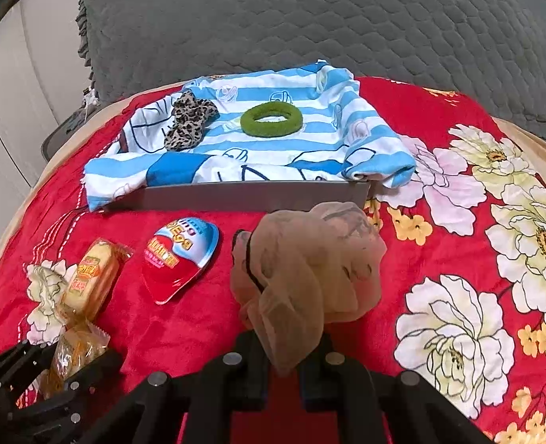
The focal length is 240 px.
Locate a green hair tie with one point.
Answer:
(272, 119)

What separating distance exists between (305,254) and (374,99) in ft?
1.217

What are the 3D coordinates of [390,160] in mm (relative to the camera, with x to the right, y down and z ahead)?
(83, -46, 158)

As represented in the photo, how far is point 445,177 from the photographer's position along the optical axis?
0.214 m

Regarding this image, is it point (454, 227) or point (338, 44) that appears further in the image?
point (338, 44)

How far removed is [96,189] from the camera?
203mm

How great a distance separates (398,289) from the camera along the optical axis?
147 millimetres

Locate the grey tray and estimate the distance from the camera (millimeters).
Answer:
[247,196], 205 millimeters

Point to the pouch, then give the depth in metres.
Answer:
(311, 265), 0.086 metres

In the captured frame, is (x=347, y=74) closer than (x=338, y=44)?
Yes

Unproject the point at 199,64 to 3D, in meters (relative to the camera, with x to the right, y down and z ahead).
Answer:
(-0.199, -0.427, 0.534)

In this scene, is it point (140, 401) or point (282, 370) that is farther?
point (282, 370)

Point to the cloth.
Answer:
(287,146)

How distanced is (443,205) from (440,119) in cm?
19.9

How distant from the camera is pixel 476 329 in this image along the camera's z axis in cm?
11.5

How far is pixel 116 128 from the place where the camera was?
40.0cm

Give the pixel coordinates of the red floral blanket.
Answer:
(426,102)

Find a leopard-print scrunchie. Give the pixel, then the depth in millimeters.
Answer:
[188, 120], 293 millimeters

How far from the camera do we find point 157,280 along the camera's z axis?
0.161m

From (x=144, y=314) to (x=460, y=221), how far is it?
0.922 feet

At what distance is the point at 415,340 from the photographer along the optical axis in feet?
0.401

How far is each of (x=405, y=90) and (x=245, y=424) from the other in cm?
51.9

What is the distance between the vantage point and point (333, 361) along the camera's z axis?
68mm
